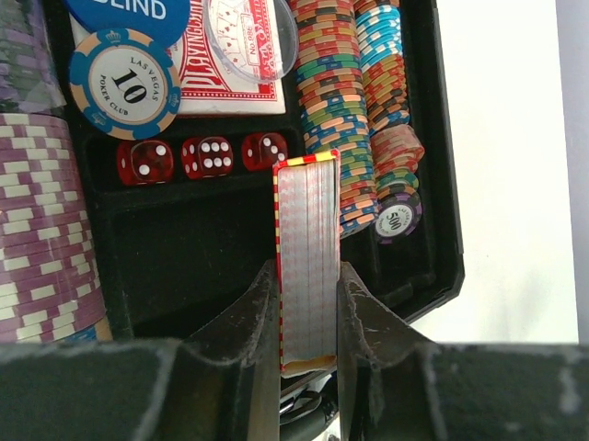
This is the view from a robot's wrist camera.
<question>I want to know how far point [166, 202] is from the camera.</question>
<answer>17.2 centimeters.</answer>
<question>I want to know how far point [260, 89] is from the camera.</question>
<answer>19.2 centimeters.</answer>
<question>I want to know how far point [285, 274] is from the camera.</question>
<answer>12.1 centimeters.</answer>
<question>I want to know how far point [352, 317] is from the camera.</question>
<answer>9.0 centimeters.</answer>
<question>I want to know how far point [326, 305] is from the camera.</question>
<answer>12.1 centimeters.</answer>
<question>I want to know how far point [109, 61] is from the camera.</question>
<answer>14.4 centimeters.</answer>
